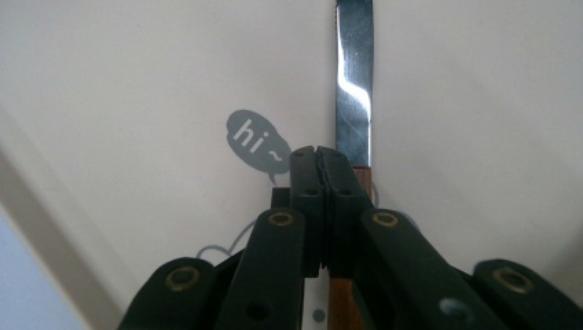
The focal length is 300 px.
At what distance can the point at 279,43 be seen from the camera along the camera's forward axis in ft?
0.412

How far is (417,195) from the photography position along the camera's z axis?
0.112 meters

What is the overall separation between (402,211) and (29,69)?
0.167 m

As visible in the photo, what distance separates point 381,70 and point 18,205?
0.149 metres

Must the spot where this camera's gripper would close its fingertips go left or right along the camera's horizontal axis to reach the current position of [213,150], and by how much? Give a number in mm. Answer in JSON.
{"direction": "left", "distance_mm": 40}

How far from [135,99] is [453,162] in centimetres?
13.0

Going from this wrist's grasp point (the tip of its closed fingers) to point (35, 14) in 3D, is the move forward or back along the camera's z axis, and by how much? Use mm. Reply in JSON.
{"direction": "forward", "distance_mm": 22}

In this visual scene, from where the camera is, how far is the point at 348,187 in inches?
3.02

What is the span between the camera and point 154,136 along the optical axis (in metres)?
0.121

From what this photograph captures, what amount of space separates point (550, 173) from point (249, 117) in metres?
0.116

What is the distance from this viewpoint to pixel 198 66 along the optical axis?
0.413ft

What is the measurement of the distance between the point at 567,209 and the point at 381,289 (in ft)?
0.305

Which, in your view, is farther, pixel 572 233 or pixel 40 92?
pixel 40 92

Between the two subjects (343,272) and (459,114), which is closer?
(343,272)

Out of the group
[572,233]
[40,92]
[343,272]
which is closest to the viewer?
[343,272]

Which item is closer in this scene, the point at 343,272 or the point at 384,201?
the point at 343,272

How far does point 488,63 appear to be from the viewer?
0.391ft

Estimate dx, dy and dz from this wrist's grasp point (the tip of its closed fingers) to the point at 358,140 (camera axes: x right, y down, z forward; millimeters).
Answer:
(17, -16, 4)

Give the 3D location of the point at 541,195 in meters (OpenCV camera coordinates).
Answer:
(0.091, 0.011, 0.108)

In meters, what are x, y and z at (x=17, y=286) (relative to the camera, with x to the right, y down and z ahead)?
(-0.106, 0.047, 0.115)

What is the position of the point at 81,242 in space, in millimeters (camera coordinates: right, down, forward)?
(-80, 30, 114)

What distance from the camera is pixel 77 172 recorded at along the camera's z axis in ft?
0.394

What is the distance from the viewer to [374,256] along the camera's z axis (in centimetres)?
6.1

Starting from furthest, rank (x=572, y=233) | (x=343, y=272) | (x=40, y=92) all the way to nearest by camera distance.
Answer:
(x=40, y=92)
(x=572, y=233)
(x=343, y=272)

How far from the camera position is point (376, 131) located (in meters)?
0.117

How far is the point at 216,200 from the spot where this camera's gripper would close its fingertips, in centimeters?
3.8

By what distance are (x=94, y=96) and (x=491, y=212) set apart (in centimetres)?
16.4
